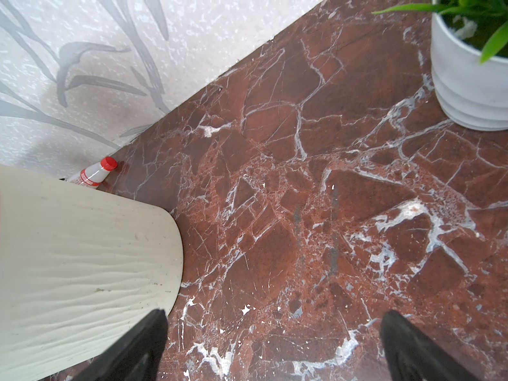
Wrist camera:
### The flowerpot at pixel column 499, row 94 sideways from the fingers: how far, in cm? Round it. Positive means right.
+15

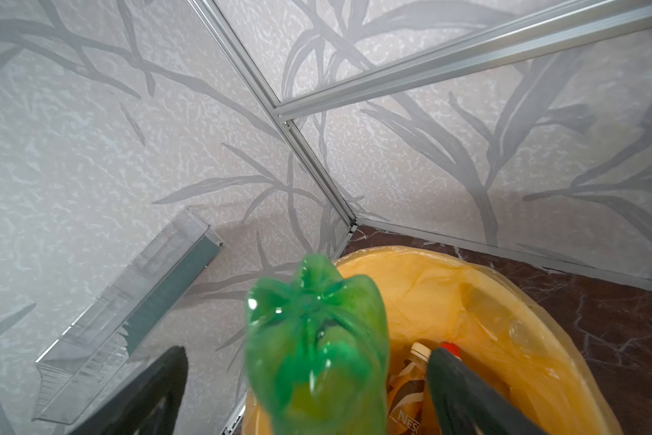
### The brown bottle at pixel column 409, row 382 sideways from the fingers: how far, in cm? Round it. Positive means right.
+15

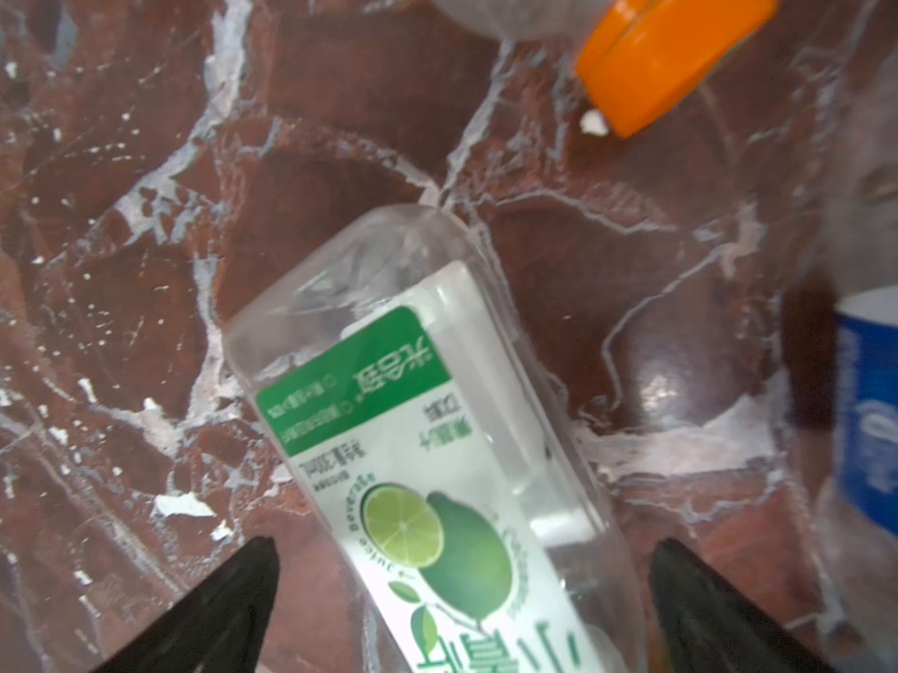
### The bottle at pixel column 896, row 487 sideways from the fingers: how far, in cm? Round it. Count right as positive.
+9

